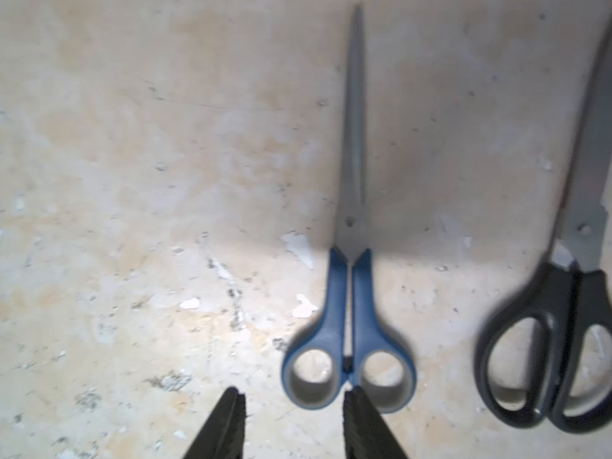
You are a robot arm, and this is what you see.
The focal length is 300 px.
Question: How should I move — left/right, up/down — so the gripper aims at the black scissors at [564, 298]?
Answer: Pointing the fingers straight at the black scissors at [564, 298] calls for a shift of 12.8 cm right and 0.4 cm up.

Question: How far in front of the tool tip does the black scissors at [564, 298] sit along the tool axis, ignoring sideways offset?
Answer: In the gripper's forward direction, the gap from the tips to the black scissors at [564, 298] measures 4.7 cm.

